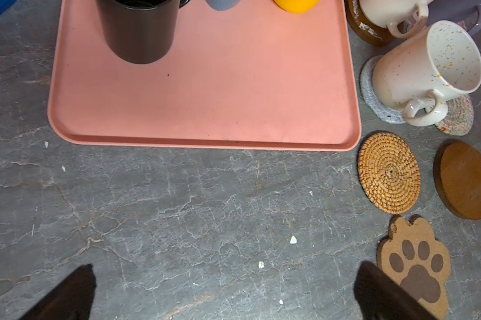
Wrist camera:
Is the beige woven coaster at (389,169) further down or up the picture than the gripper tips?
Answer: Up.
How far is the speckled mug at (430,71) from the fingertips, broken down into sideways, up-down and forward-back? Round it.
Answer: Right 24 cm / up 0 cm / forward 24 cm.
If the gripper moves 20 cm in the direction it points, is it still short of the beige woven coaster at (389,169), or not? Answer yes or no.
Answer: Yes.
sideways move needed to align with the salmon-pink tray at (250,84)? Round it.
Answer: Right 4 cm.
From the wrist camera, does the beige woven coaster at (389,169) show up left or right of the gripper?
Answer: Right.
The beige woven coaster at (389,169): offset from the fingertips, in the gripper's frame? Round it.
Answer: Right 24 cm / down 13 cm / forward 25 cm.
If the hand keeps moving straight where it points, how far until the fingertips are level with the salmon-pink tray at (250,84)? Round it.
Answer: 27 cm.
